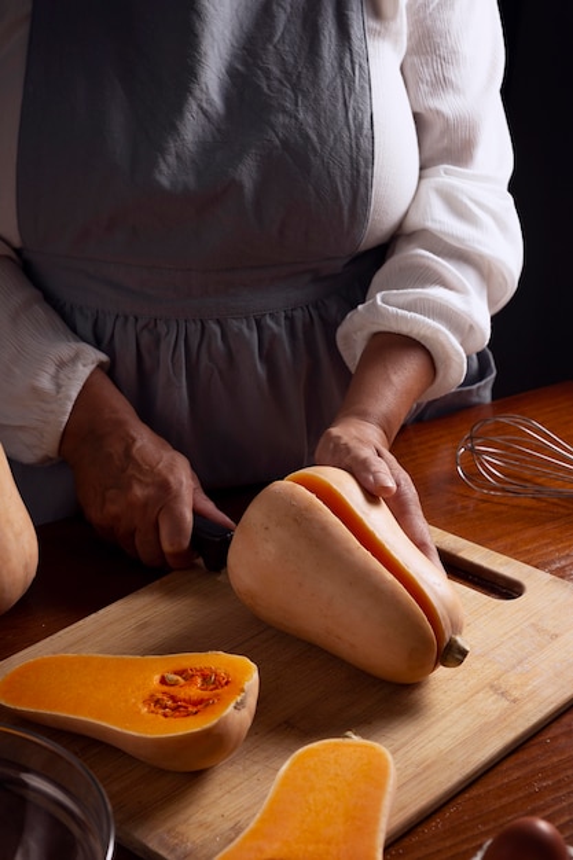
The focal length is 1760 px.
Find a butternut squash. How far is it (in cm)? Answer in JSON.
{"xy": [345, 576], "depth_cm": 139.8}
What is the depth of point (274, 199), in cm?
164.4
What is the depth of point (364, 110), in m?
1.660
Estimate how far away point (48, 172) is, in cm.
162.5
